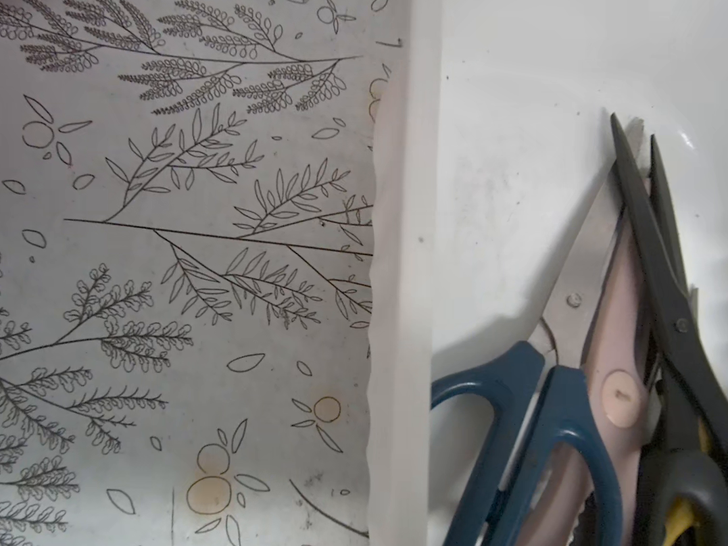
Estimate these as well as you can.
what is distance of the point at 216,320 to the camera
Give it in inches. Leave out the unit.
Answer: 5.6
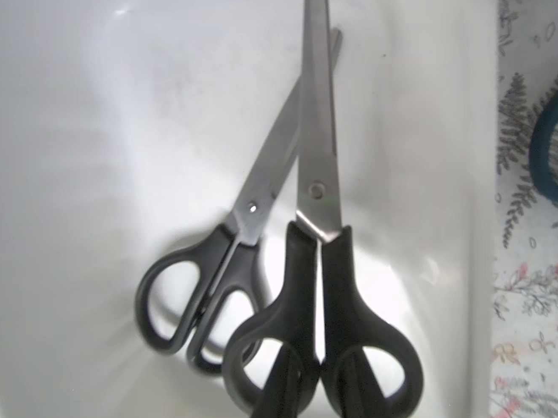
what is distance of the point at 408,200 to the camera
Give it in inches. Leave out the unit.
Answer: 5.0
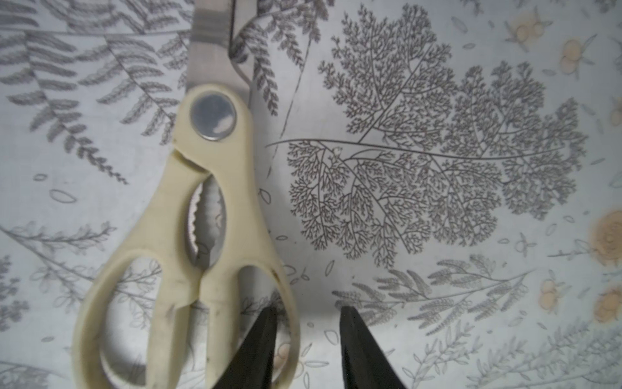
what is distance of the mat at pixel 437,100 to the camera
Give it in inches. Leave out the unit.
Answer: 3.9
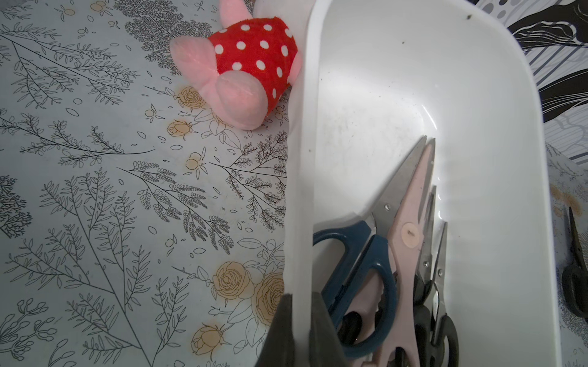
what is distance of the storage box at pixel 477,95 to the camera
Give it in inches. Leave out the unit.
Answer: 5.7
